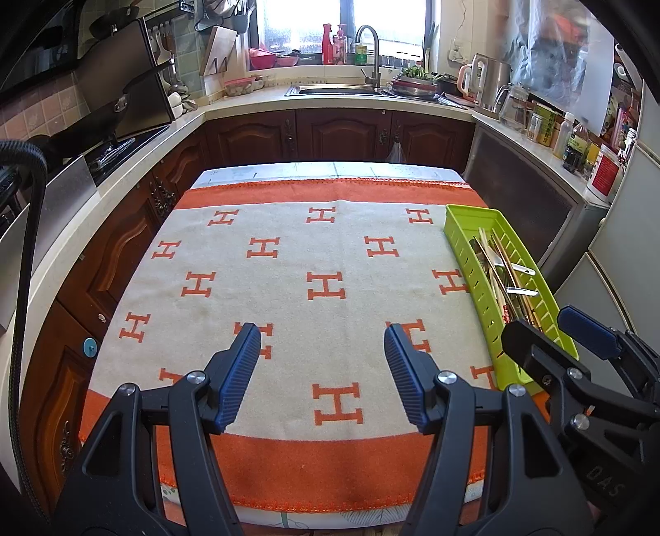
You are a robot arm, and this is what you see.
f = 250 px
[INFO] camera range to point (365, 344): 26.3 cm
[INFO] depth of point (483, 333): 26.2 cm
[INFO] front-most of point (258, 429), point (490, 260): point (258, 429)
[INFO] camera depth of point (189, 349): 25.2 cm
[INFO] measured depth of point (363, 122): 86.8 cm
